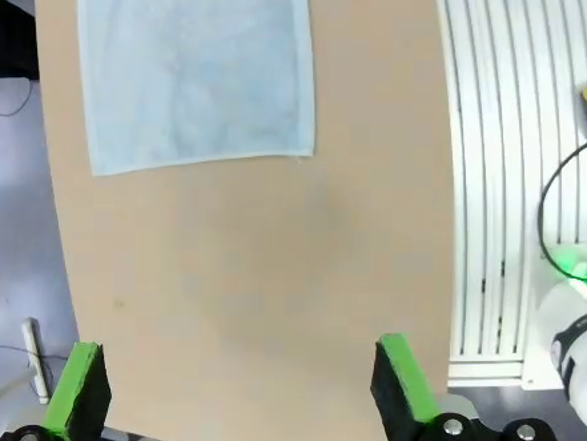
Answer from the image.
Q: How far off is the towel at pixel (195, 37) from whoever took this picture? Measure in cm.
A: 59.7
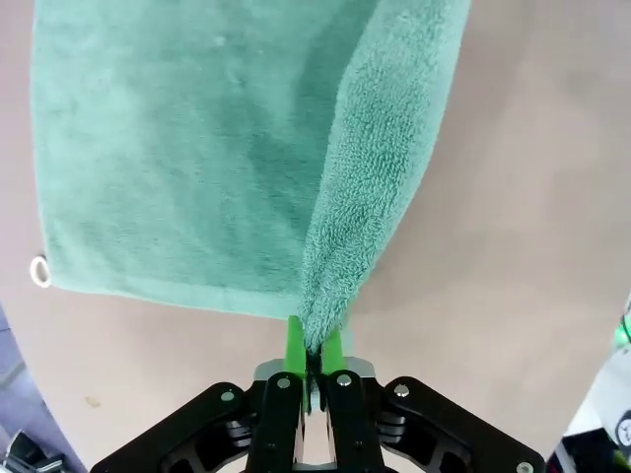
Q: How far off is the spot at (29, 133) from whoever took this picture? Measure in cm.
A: 20.7
